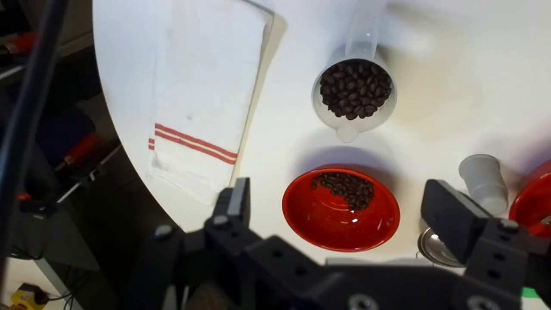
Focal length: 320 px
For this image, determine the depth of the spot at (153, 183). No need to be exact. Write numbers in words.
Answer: Six hundred fourteen millimetres.
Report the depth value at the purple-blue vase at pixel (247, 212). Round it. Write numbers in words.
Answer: Not found.
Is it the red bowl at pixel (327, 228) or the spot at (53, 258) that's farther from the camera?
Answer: The spot at (53, 258).
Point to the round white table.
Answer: (275, 142)
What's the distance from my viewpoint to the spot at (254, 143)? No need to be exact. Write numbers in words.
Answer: Four hundred eighty-eight millimetres.
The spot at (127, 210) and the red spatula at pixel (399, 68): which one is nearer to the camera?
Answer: Not found.
